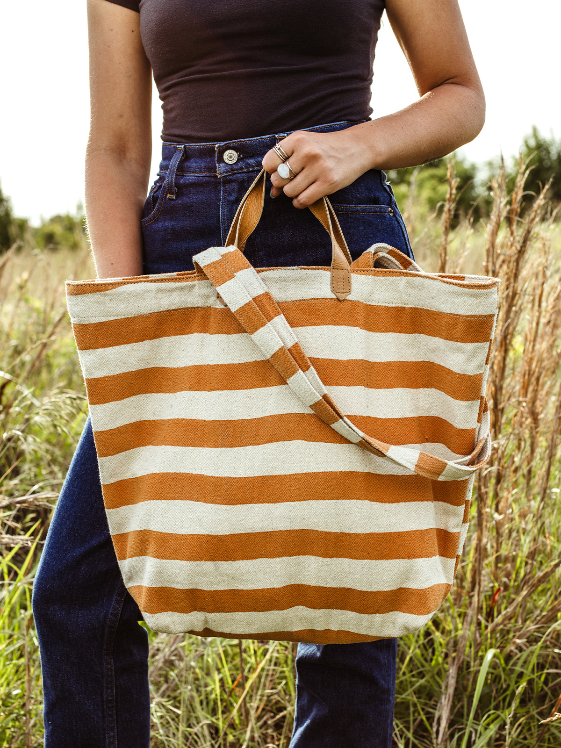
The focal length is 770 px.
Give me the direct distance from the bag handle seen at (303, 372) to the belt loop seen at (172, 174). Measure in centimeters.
32.0 cm

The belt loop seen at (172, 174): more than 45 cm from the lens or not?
yes

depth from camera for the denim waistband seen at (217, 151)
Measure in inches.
38.3 in

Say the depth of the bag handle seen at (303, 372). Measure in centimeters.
90.4 cm

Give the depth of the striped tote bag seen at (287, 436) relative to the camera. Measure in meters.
0.919 m

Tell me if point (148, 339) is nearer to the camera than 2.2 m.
yes

